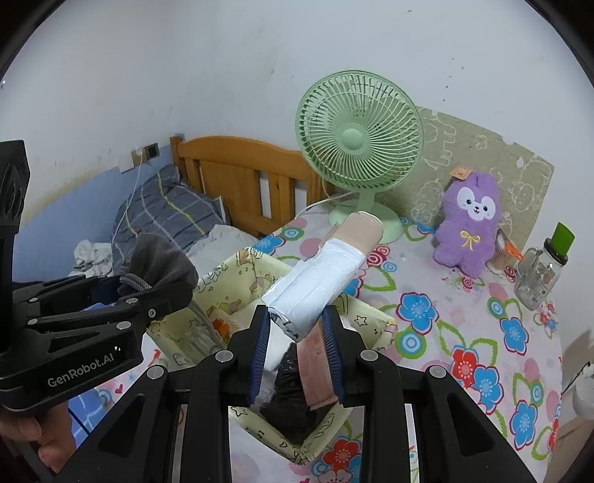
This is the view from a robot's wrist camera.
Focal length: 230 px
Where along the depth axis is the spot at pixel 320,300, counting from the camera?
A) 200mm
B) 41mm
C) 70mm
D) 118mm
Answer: D)
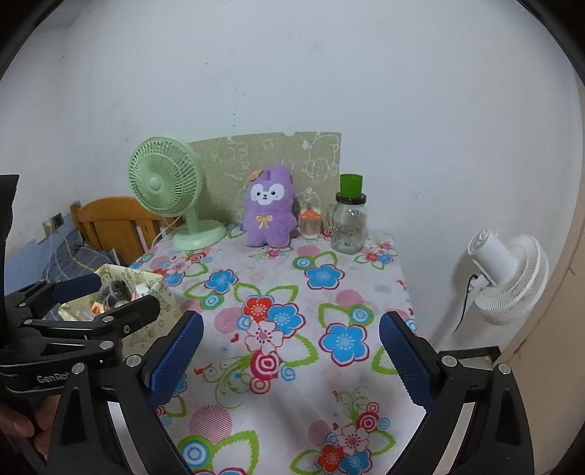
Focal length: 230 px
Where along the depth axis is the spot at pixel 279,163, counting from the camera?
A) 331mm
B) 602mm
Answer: B)
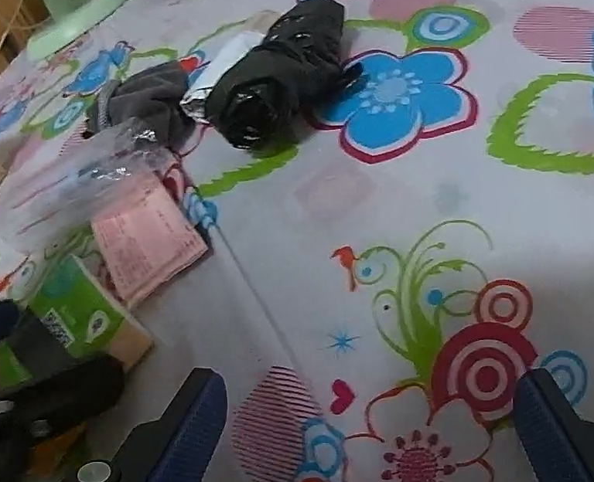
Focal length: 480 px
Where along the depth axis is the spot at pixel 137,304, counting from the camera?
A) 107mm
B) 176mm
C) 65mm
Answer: B)
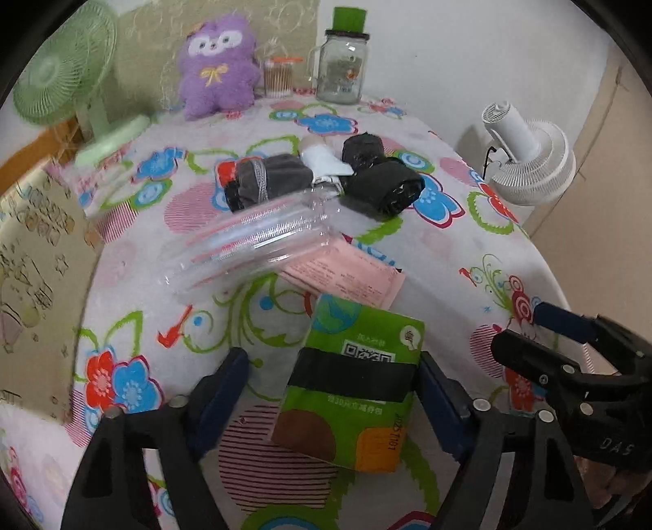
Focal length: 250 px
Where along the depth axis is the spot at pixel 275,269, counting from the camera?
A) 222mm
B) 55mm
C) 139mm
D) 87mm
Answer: C)
